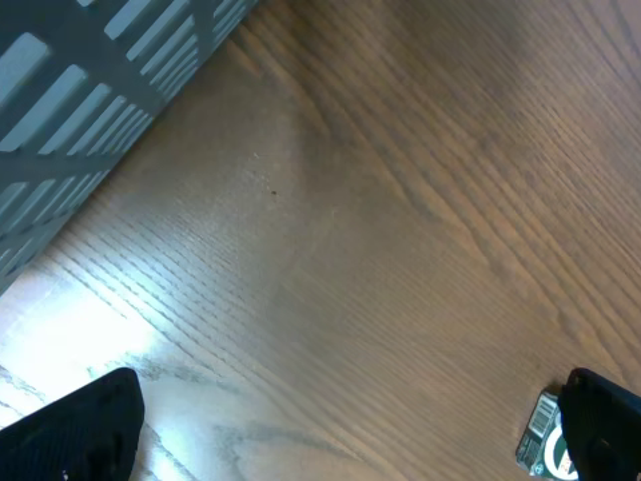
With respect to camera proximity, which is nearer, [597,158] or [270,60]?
[270,60]

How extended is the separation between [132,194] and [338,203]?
0.134 metres

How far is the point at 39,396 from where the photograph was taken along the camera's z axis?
0.944 ft

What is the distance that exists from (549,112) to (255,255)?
0.250 m

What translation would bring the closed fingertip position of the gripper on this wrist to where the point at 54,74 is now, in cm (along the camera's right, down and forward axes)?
(-7.5, -7.8, 2.3)

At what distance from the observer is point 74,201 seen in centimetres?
24.6

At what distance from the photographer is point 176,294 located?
0.968ft

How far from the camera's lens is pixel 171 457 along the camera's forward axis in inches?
12.12

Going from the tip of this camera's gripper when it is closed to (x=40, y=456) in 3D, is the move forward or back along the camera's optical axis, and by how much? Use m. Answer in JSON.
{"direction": "back", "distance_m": 0.024}

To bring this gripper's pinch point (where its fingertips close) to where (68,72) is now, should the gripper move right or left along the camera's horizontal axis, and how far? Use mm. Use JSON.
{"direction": "left", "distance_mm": 75}

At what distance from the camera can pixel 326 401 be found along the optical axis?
0.323 m

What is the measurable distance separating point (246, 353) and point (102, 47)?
0.225 metres

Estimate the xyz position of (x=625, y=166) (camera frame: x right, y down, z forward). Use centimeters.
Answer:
(25.5, -6.2, 34.5)

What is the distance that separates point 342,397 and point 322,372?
26 mm

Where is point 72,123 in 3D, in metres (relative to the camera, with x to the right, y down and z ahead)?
(-0.086, -0.040, 0.155)

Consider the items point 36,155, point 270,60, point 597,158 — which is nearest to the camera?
point 36,155

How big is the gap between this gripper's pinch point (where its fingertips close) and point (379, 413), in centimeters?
26.0

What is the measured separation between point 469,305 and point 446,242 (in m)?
0.055

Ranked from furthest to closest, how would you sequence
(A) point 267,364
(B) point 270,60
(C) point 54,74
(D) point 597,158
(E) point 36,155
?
(D) point 597,158 → (A) point 267,364 → (B) point 270,60 → (E) point 36,155 → (C) point 54,74

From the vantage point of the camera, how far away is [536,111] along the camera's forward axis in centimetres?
32.5

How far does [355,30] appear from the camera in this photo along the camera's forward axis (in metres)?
0.295

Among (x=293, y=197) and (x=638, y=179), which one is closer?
(x=293, y=197)

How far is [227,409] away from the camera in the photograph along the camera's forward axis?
0.311m

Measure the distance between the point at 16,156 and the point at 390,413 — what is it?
29.3 centimetres

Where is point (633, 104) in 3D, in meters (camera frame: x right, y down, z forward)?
(0.258, -0.112, 0.339)

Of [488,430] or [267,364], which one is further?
[488,430]

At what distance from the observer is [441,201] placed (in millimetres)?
320
